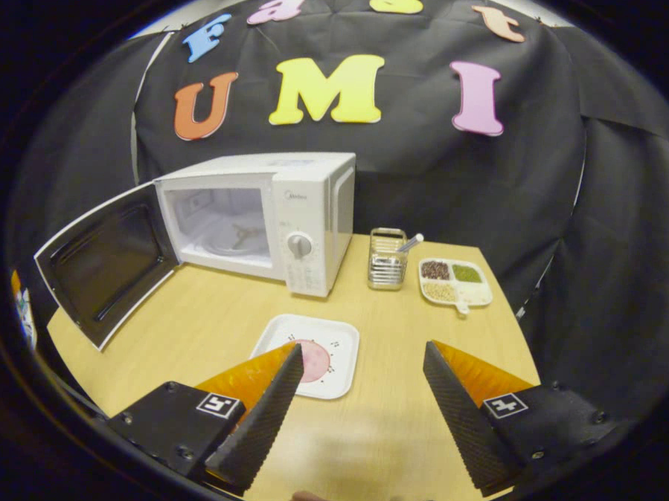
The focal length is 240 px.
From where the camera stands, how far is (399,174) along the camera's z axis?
0.69 meters

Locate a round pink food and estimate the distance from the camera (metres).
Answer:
(313, 360), 0.302 metres

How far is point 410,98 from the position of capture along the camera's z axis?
0.56m

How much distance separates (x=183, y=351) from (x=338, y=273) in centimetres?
36.3

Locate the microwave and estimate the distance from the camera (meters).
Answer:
(295, 205), 0.346 meters

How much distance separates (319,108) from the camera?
62.7 centimetres

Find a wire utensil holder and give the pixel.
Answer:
[388,260]

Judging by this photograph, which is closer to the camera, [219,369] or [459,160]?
[219,369]

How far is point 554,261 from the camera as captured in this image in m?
0.65

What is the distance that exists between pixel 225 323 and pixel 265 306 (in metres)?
0.08

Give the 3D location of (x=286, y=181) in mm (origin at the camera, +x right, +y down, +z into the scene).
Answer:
(-71, -112, 330)

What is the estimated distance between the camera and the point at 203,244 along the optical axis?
531 mm

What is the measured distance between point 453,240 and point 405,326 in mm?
517

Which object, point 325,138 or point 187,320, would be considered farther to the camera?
point 325,138

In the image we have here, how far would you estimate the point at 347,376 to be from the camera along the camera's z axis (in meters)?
0.28

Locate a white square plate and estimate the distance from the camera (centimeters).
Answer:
(331, 338), 34.2 centimeters

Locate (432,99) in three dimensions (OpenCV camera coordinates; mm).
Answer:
(279, -517, 542)

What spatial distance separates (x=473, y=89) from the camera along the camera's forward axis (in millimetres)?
478

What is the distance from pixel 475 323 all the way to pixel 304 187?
40.4 cm

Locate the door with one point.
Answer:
(100, 260)

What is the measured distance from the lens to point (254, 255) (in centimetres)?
51.3
